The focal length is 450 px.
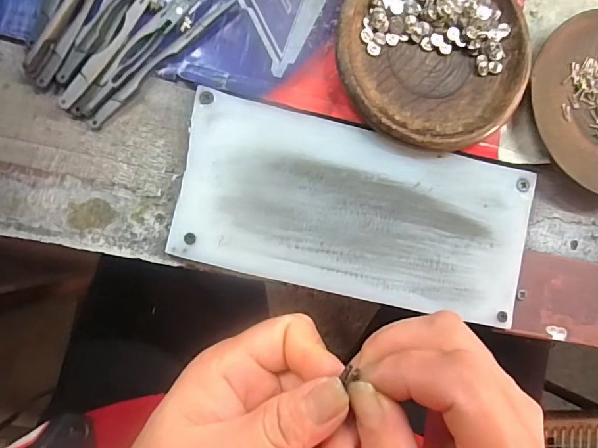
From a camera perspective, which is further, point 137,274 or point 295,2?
point 137,274

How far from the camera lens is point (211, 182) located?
0.24 m

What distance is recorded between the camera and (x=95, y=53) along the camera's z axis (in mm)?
242

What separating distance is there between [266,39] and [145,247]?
134mm

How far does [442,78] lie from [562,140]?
0.269 feet

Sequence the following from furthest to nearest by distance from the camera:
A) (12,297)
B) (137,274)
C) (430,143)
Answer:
(12,297), (137,274), (430,143)

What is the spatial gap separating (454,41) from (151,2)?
171 millimetres

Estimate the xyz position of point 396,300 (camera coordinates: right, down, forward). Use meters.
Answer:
(0.055, 0.043, 0.246)

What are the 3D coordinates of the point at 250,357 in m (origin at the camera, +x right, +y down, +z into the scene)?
(-0.020, 0.055, 0.187)

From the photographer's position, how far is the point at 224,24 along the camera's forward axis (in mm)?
256

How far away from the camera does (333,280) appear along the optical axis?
24.6 cm

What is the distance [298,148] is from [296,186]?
0.02 m

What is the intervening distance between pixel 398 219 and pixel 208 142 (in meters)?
0.11

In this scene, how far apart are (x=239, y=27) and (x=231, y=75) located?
1.15 inches

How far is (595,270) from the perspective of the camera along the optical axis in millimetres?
263

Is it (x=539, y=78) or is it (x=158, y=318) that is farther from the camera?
(x=158, y=318)

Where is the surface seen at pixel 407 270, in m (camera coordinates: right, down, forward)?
(0.061, 0.027, 0.249)

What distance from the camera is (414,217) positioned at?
250 mm

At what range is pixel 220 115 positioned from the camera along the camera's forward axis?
246mm

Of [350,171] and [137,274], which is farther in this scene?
[137,274]

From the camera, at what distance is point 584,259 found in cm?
26.4

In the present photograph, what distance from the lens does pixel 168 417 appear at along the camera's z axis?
178 millimetres

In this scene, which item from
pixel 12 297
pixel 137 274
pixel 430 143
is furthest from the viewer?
pixel 12 297
